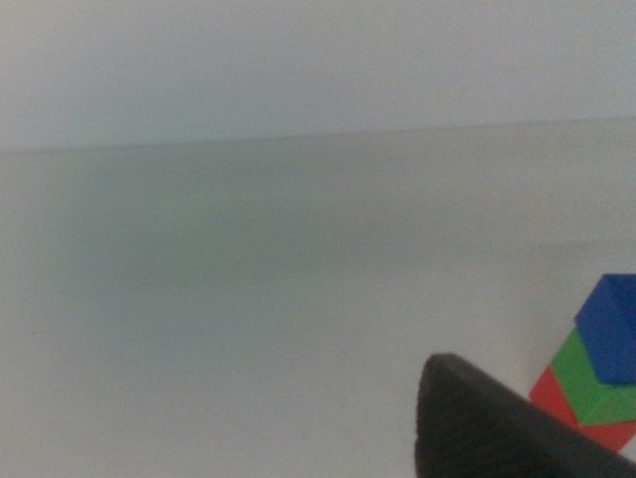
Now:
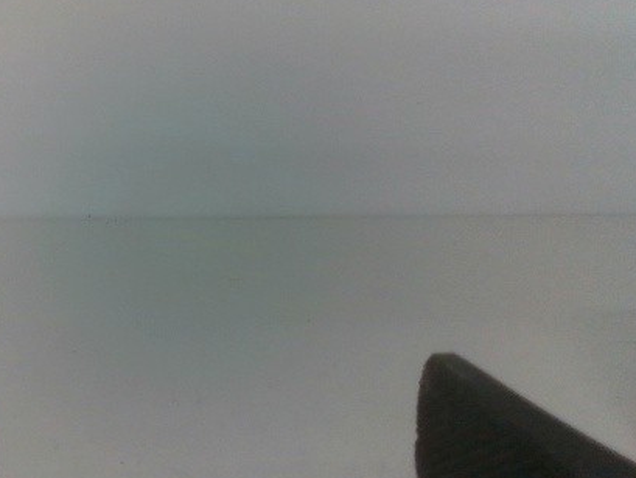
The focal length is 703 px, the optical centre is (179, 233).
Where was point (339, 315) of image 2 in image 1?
[332, 256]
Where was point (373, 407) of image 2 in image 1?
[345, 347]
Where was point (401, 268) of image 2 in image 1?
[390, 200]
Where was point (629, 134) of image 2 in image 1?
[614, 62]
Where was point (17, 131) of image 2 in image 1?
[68, 88]
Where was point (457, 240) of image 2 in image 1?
[444, 163]
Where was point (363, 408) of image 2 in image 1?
[337, 349]
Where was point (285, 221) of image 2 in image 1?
[298, 145]
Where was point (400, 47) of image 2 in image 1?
[405, 5]
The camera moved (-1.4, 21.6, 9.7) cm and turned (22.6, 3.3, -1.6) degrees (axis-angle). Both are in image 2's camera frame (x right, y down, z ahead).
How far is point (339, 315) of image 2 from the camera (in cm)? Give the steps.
Same point in image 1: (332, 256)
Lens distortion: small
Without the rotation = (332, 256) rotated by (-22.6, -3.3, 1.6) degrees = (298, 555)
Shift in y = 555 − 315 = 240 px
Pixels from centre = 555 − 233 = 322 px
Depth = (focal length × move down − pixels from centre × move ahead) / shift = (703 × 21.6 − 322 × 9.7) / 240 = (15184.8 − 3123.4) / 240 = 12061.4 / 240 = 50.3 cm
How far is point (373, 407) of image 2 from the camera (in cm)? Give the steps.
Same point in image 1: (345, 347)
Lens distortion: small
Without the rotation = (345, 347) rotated by (-22.6, -3.3, 1.6) degrees = (317, 670)
Shift in y = 670 − 407 = 263 px
Pixels from centre = 670 − 233 = 437 px
Depth = (focal length × move down − pixels from centre × move ahead) / shift = (703 × 21.6 − 437 × 9.7) / 263 = (15184.8 − 4238.9) / 263 = 10945.9 / 263 = 41.6 cm
